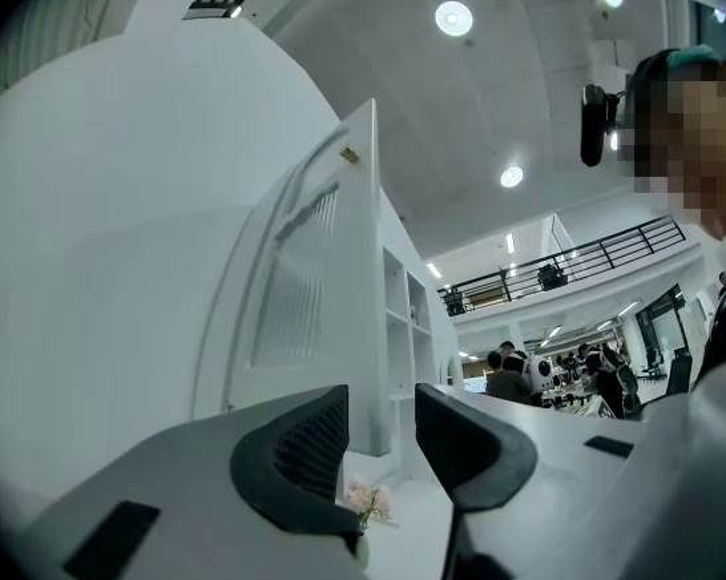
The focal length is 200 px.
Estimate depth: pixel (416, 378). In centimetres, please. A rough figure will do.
105 centimetres from the camera.
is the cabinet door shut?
no, it's open
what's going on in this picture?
a gripper with two dark fingers is in front of an open white cabinet with a ribbed glass panel, with people and a railed balcony in the big room behind.
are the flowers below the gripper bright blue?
no, they're pale pink
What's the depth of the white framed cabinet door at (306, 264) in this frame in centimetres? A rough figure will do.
Approximately 26 centimetres.
